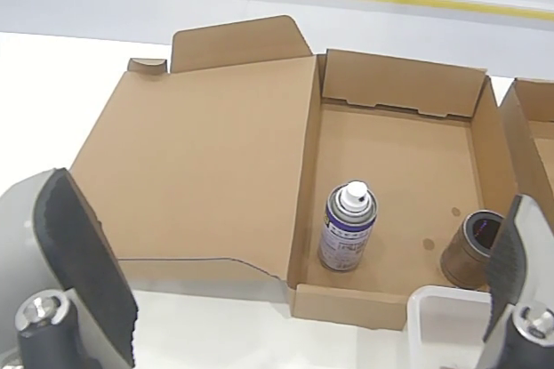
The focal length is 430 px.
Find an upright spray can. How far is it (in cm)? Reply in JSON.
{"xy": [348, 227], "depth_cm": 35.7}
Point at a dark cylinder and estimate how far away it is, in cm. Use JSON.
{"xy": [469, 249], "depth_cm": 38.0}
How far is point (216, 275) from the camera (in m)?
0.348
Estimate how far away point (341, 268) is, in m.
0.418
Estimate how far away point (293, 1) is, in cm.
225.7
